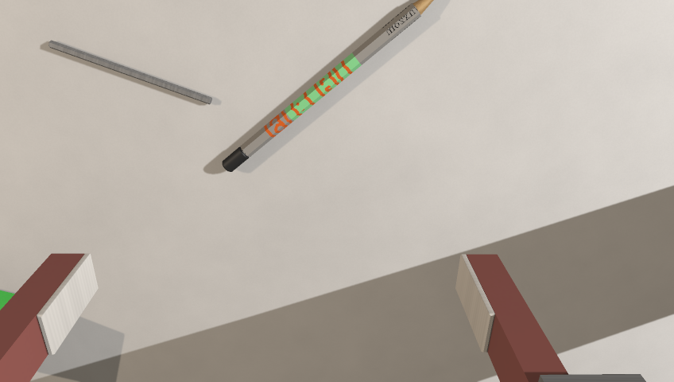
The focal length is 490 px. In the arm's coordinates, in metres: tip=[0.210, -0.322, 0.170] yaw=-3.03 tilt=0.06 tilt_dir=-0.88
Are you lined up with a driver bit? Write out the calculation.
Driver bit: pixel (129, 72)
Spot straight below the gripper: (308, 120)
Error right in the picture ≈ -0.093 m
Error up in the picture ≈ 0.024 m
Picture right, in the arm's axes = (cos(yaw), sin(yaw)) = (cos(-3.03), sin(-3.03)) = (-0.994, -0.111)
Picture up, in the arm's axes = (-sin(yaw), cos(yaw)) = (0.111, -0.994)
Move = error right * picture right + error up * picture up = -0.093 * (-0.994, -0.111) + 0.024 * (0.111, -0.994) = (0.095, -0.014) m
New position = tip + move = (0.210, -0.322) + (0.095, -0.014) = (0.305, -0.336) m
Distance to move = sqrt(0.095^2 + (-0.014)^2) = 0.096 m
Lined up (within 0.02 m)? 0.096 >= 0.02, so no
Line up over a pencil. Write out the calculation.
Pencil: pixel (327, 83)
Spot straight below the gripper: (308, 120)
Error right in the picture ≈ 0.010 m
Error up in the picture ≈ 0.021 m
Picture right, in the arm's axes = (cos(yaw), sin(yaw)) = (cos(-3.03), sin(-3.03)) = (-0.994, -0.111)
Picture up, in the arm's axes = (-sin(yaw), cos(yaw)) = (0.111, -0.994)
Move = error right * picture right + error up * picture up = 0.010 * (-0.994, -0.111) + 0.021 * (0.111, -0.994) = (-0.008, -0.022) m
New position = tip + move = (0.210, -0.322) + (-0.008, -0.022) = (0.202, -0.344) m
Distance to move = sqrt((-0.008)^2 + (-0.022)^2) = 0.023 m
Lined up to begin with (within 0.02 m)? 0.023 >= 0.02, so no
